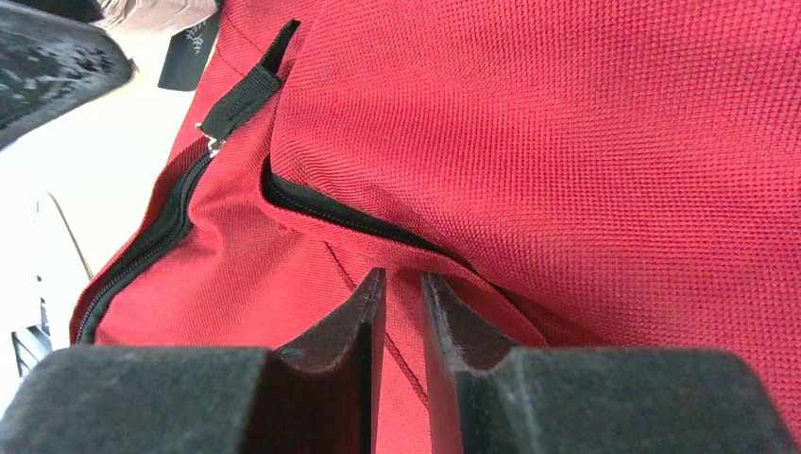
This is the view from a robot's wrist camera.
How far in front of the tool tip does the zipper located at (x=237, y=106) sit along the approach axis, ignoring sideways offset? Round it.
Answer: 4 cm
Looking at this photo, what's the depth of the red bag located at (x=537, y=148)? Round it.
Answer: 9 cm
What's the lateral misalignment of the zipper located at (x=237, y=106) relative to the jaws? Round it.
Answer: 6 cm left
The red bag right of the gripper? Yes or no?
Answer: Yes
